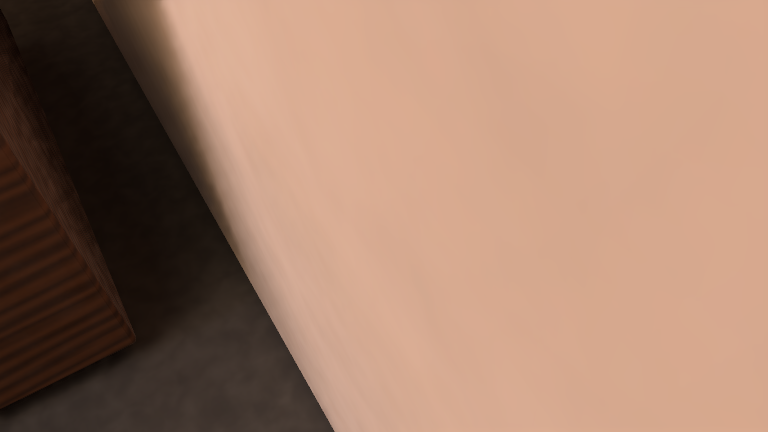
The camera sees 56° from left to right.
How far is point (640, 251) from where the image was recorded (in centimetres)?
19.9

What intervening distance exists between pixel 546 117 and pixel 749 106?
2.87 inches

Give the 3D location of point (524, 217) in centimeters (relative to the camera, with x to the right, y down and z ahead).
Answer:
(4.9, 0.1, 25.3)

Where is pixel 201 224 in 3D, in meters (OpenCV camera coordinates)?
(-0.407, 0.019, 1.610)

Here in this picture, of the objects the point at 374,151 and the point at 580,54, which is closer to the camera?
the point at 580,54

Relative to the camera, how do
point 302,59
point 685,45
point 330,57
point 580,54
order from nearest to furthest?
point 685,45 → point 580,54 → point 330,57 → point 302,59

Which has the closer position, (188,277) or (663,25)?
(663,25)

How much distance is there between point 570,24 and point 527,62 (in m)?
0.026

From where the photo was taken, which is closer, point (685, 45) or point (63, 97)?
point (685, 45)

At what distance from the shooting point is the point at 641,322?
21.5 cm

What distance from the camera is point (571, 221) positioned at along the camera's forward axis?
0.740 ft

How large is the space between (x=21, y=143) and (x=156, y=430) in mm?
560

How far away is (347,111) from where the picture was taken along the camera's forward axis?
0.383 metres

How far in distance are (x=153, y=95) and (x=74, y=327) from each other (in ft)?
2.000

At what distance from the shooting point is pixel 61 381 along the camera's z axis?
1385mm

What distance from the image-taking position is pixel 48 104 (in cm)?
190.8

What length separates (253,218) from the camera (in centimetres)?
96.7

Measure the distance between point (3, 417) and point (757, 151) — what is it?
1484 mm

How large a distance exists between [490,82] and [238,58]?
15.33 inches

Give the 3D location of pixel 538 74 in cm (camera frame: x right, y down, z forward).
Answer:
(4.4, -4.0, 20.6)

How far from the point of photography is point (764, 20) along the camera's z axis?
0.433ft

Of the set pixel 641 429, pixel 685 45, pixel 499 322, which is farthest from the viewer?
pixel 499 322

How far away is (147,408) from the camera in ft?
4.387
